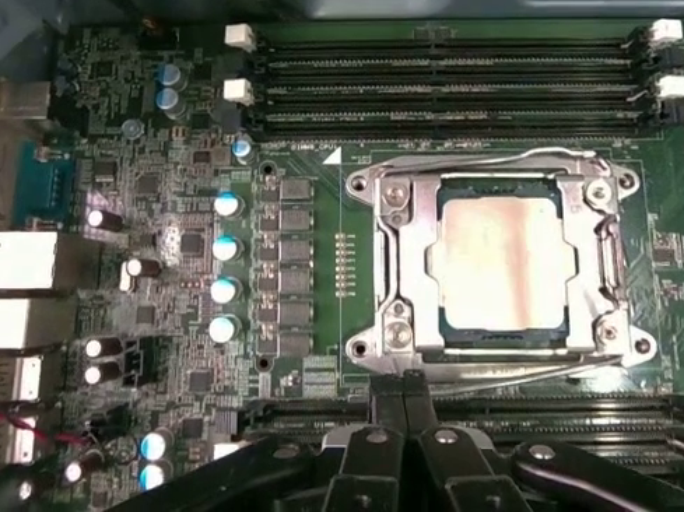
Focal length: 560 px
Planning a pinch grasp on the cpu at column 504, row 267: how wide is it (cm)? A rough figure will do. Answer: 5 centimetres.
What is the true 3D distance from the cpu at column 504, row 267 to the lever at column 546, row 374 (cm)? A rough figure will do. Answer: 4 centimetres.
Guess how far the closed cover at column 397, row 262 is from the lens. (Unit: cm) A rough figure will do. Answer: 19 centimetres.
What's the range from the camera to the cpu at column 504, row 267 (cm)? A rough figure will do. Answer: 18 centimetres.
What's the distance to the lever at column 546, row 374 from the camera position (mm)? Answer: 180 millimetres.
